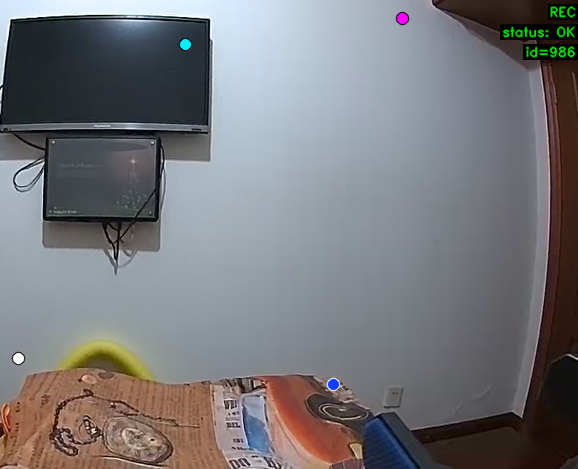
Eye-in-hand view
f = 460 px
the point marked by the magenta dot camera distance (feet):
6.2
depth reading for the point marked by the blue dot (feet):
3.4
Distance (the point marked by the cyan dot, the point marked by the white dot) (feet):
4.2
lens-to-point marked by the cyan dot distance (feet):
4.9
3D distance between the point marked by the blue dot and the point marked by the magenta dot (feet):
5.4
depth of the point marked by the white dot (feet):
4.5
